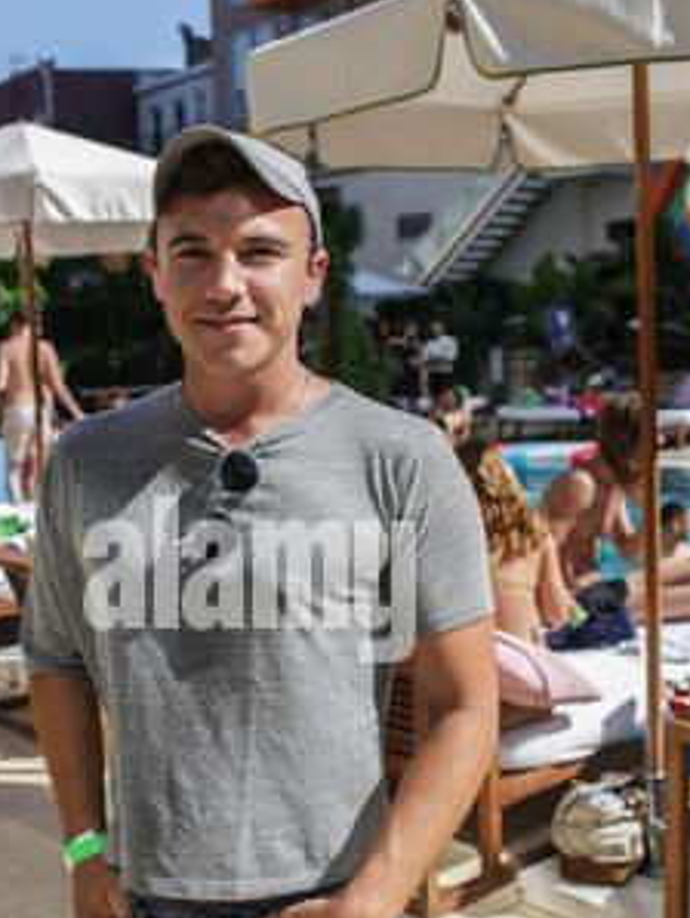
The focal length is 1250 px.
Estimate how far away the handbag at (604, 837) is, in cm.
349.2
